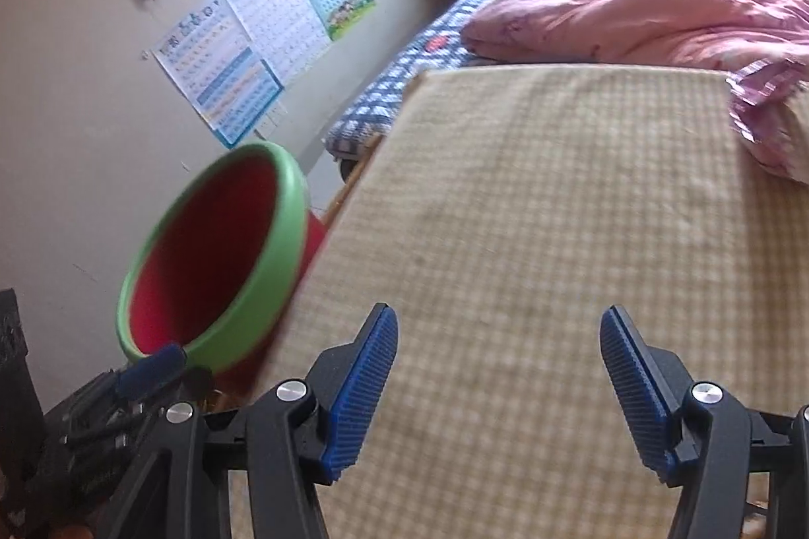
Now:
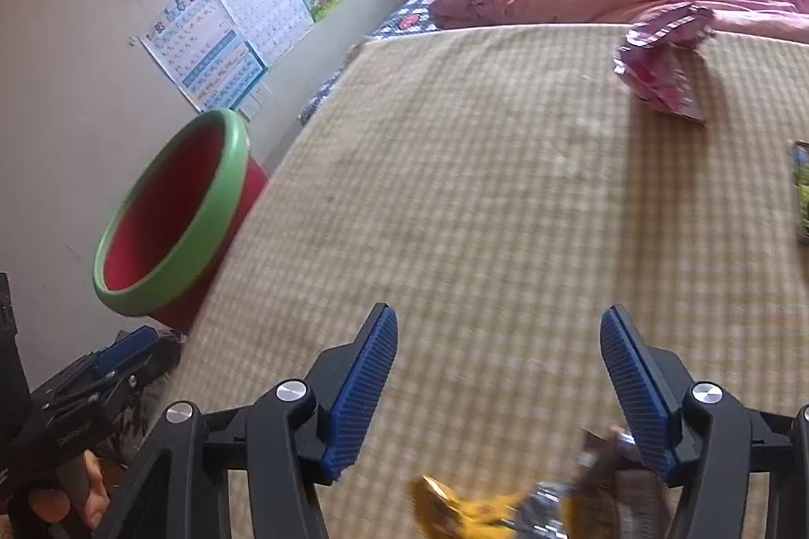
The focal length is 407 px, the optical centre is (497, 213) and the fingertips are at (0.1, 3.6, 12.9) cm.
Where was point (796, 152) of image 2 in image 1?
out of view
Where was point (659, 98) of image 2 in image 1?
[776, 162]
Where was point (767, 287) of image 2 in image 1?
out of view
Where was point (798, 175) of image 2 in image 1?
out of view
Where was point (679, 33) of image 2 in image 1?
[780, 90]
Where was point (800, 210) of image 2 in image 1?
out of view
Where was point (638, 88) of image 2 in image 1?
[754, 149]
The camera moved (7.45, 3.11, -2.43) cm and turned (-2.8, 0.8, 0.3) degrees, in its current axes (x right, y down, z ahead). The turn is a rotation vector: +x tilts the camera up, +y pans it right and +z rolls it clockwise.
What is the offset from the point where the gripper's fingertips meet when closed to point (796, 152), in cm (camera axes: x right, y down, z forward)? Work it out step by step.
In image 1: out of view, so can't triangulate
Estimated depth: about 21.1 cm
Right of the camera: about 19.6 cm
Down from the camera: about -4.0 cm
Offset = (right, down, depth) - fingertips = (19.6, -4.0, 21.1) - (0.1, 3.6, 12.9) = (19.5, -7.6, 8.2) cm
Between the fingers? no
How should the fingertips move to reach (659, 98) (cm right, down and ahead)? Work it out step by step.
In image 1: (776, 162)
Lens distortion: too large to triangulate
Estimated depth: about 24.6 cm
Right of the camera: about 10.7 cm
Down from the camera: about -7.6 cm
Offset = (right, down, depth) - fingertips = (10.7, -7.6, 24.6) - (0.1, 3.6, 12.9) = (10.6, -11.2, 11.7) cm
Between the fingers? no
